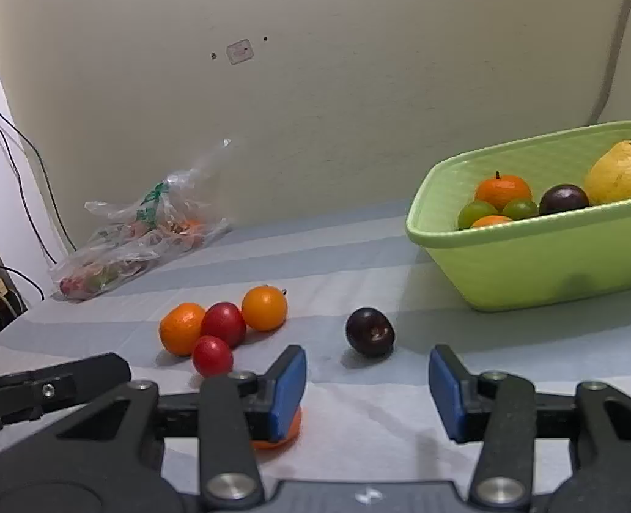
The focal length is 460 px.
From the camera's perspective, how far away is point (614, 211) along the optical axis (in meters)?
0.157

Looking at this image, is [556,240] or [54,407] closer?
[54,407]

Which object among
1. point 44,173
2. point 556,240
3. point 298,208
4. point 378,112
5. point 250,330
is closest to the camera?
point 556,240

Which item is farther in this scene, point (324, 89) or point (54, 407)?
point (324, 89)

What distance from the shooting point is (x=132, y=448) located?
0.068 meters

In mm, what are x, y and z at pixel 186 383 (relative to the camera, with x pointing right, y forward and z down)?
(-83, 271, 80)

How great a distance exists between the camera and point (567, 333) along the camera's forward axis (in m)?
0.181

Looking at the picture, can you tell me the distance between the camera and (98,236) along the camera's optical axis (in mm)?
646

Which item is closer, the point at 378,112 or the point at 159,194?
the point at 378,112

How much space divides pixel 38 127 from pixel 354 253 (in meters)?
0.686

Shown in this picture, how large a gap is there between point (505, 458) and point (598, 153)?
0.308 metres

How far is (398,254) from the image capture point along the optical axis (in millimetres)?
335

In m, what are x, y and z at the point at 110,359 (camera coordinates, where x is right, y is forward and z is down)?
(-0.090, 0.180, 0.044)

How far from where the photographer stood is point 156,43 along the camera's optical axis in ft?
1.737

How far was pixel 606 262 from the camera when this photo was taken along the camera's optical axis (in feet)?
0.580

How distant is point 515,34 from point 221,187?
0.405m

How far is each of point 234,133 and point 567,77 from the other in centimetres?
38.8

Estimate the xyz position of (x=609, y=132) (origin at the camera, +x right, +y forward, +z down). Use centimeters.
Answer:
(21.6, 27.8, -9.3)

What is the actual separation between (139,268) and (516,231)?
1.635 ft

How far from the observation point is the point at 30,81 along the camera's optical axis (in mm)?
667

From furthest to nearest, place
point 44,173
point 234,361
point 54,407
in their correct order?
1. point 44,173
2. point 234,361
3. point 54,407

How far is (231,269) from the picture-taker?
0.450m
